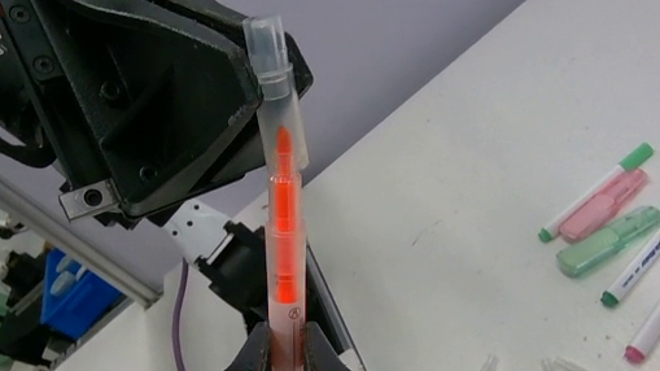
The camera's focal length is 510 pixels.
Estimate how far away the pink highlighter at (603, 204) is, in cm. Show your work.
Physical size ≈ 8.8 cm
Opposite edges: (565, 239), (642, 171)
Size in pixels = √((642 - 565)² + (239 - 171)²) = 103 px
Depth = focal length × physical size / size in pixels = 510 × 8.8 / 103 = 43.6 cm
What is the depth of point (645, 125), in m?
0.474
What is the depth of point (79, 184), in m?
0.170
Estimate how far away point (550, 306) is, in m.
0.431
